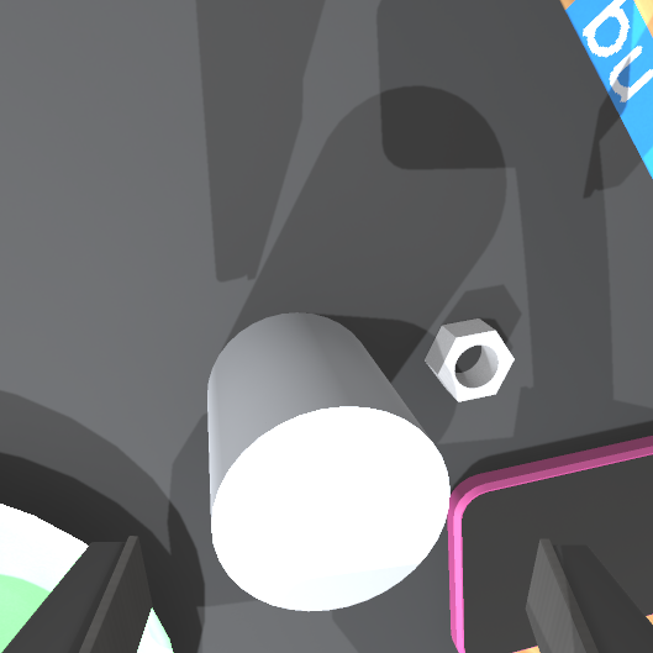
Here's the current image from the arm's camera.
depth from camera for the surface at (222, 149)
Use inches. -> About 5.3 in.
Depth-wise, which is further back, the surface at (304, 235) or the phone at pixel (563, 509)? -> The phone at pixel (563, 509).
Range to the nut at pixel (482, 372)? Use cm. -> About 16.3 cm.
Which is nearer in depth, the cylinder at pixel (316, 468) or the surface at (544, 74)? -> The cylinder at pixel (316, 468).
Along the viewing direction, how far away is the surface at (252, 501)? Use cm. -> About 10.4 cm.
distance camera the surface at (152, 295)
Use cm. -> About 14.2 cm.
